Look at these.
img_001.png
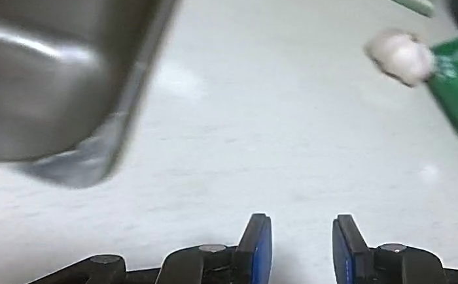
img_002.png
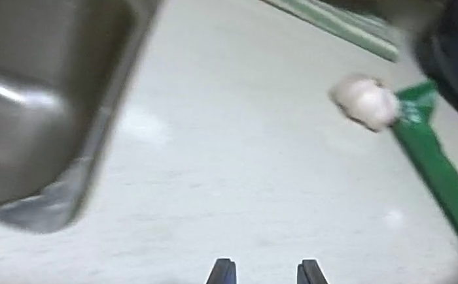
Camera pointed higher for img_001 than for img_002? no
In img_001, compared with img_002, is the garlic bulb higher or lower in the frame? higher
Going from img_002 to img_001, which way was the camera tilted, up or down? down
